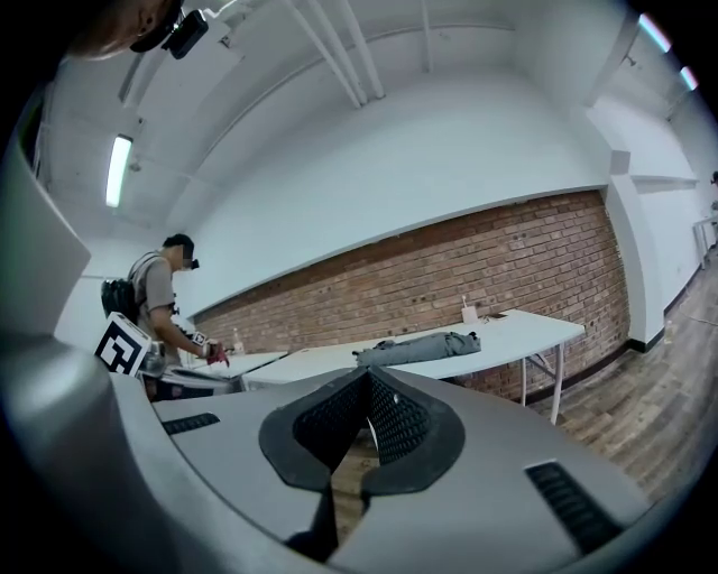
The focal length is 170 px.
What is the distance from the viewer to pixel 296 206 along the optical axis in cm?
126.7

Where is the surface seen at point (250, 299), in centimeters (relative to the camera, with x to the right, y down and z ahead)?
(-126.3, 14.8, 160.5)

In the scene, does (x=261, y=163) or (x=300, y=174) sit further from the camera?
(x=261, y=163)

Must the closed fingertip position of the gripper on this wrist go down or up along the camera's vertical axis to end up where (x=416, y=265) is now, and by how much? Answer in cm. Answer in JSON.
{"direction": "up", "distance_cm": 19.4}

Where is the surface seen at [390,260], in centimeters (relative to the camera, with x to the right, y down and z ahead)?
(15.9, -17.7, 115.6)

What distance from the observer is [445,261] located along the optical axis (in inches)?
41.01

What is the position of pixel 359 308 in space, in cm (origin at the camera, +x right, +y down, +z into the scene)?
(-6.1, 16.5, 121.4)

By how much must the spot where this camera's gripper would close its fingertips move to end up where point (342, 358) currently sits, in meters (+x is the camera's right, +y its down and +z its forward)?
(-0.133, 0.346, 0.781)

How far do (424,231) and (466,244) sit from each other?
0.290 metres

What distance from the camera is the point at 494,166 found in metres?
0.817

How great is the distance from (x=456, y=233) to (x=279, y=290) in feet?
4.993

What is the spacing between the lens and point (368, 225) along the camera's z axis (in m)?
1.069

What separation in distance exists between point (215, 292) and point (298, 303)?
1.287 meters

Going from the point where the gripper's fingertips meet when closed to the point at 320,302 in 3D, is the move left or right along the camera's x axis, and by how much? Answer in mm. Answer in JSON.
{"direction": "left", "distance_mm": 376}

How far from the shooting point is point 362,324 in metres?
1.201

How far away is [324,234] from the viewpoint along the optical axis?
1169mm

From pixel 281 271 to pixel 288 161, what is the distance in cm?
108.9

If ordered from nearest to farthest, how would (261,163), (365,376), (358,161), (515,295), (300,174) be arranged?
(365,376) → (515,295) → (358,161) → (300,174) → (261,163)

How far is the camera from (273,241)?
1.335 m

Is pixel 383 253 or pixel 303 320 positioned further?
pixel 303 320

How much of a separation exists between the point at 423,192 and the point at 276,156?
1587 millimetres

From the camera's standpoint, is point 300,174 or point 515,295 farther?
point 300,174

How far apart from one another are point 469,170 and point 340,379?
130.4 cm

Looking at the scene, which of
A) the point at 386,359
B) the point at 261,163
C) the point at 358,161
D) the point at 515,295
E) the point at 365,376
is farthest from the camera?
the point at 261,163

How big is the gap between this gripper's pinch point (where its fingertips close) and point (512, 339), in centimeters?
71.0

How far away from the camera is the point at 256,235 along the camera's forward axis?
1.415 metres

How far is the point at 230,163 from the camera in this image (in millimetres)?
1697
